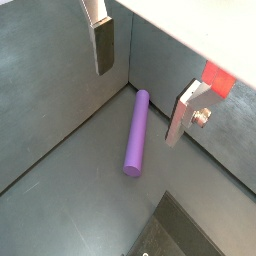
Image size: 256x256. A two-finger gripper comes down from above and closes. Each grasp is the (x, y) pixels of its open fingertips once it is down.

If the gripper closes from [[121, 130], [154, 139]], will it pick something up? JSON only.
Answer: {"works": true}

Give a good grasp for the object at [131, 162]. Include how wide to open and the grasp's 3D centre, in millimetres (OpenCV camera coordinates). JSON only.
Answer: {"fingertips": [[125, 130], [150, 135]], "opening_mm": 54, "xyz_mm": [28, 6, 337]}

